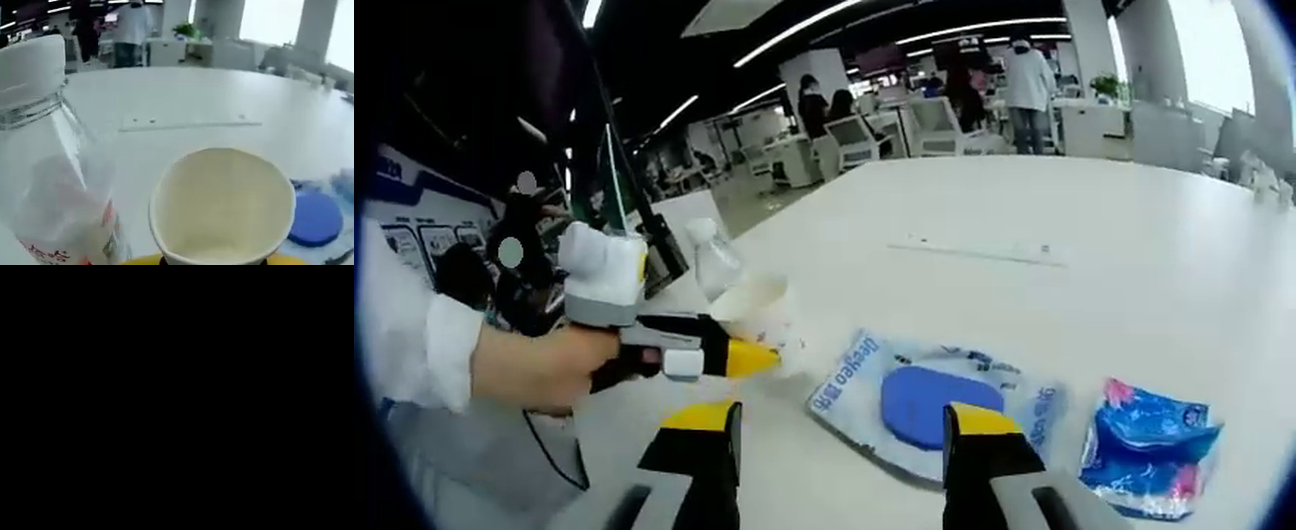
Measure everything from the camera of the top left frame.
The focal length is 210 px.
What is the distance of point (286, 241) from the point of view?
0.559ft

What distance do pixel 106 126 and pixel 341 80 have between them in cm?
264.7

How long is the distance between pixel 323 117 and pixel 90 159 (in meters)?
0.682

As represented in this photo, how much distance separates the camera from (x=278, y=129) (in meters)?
0.419

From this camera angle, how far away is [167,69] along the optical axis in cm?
86.1

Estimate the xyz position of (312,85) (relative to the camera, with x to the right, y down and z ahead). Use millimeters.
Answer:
(774, -309, 1032)

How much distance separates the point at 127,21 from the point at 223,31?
10.200 ft

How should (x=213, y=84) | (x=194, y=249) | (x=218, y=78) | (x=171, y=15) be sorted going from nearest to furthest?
(x=194, y=249) < (x=213, y=84) < (x=218, y=78) < (x=171, y=15)

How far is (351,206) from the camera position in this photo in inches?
8.03

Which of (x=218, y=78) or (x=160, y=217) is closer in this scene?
(x=160, y=217)

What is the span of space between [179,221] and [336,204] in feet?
0.799

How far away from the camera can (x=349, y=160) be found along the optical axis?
0.331 m

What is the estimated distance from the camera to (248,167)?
106 millimetres

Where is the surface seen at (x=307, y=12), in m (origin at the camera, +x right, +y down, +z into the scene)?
(1.722, -1.826, 2.231)

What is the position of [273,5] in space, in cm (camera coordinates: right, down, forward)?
(155.1, -230.9, 290.9)

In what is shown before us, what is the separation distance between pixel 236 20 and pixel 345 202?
4754mm

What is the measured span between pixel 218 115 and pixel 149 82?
30.9 cm

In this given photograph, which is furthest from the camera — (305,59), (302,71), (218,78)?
(305,59)

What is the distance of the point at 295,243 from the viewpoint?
0.167m

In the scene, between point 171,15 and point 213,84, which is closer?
point 213,84

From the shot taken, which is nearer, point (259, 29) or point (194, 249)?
point (194, 249)

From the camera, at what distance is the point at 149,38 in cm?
283.1

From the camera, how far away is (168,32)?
4900 mm
